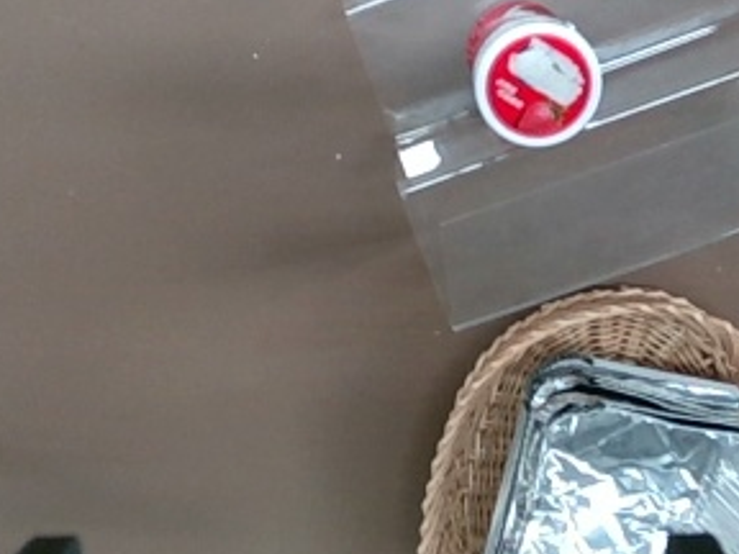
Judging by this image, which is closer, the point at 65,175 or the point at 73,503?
the point at 65,175

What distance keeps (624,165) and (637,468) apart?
0.617 ft

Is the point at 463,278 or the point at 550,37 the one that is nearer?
the point at 550,37

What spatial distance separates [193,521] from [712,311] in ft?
1.20

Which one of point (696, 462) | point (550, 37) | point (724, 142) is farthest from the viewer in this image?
point (696, 462)

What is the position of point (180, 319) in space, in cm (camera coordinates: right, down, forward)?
(-11.6, 2.5, 64.6)

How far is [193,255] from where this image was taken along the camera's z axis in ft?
2.06

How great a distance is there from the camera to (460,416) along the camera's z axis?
0.62 meters

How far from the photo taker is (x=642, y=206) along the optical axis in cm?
49.3

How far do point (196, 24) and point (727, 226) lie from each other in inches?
12.24

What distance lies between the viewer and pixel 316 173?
608 mm

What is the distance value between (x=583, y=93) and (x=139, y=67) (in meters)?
0.28

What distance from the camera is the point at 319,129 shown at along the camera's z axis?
23.54 inches

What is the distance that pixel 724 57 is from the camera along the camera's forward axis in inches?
22.32

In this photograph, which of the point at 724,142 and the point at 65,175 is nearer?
the point at 724,142

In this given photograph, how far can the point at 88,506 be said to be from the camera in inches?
27.40

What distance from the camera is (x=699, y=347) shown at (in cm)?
61.7

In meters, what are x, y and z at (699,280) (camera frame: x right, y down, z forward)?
(0.205, 0.003, 0.623)

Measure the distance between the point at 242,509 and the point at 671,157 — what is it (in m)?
0.37

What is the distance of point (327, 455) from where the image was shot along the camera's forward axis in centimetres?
68.0

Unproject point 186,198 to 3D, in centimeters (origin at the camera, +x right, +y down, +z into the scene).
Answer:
(-10.9, -4.7, 61.5)

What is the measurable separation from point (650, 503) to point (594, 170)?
0.20 meters

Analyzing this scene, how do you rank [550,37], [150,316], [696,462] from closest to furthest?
1. [550,37]
2. [696,462]
3. [150,316]
